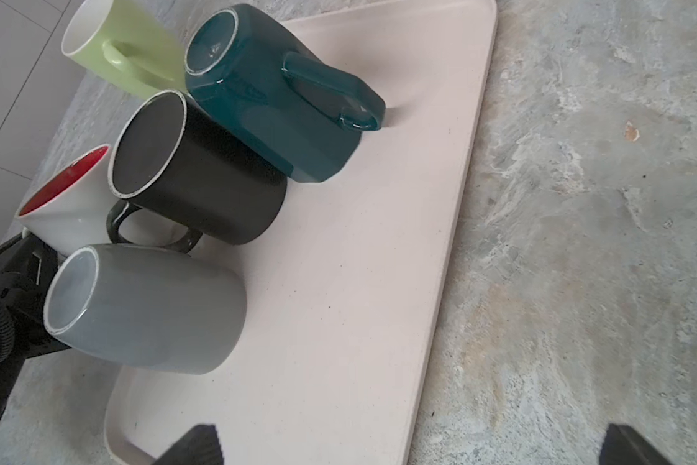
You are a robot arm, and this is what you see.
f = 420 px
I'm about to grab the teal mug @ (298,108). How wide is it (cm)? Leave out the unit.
8
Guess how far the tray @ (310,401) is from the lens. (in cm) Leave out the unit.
28
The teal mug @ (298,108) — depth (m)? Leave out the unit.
0.29
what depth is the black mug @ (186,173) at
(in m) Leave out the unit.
0.29
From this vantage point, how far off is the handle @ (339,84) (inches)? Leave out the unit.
11
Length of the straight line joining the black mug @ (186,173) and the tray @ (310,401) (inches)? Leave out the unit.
7
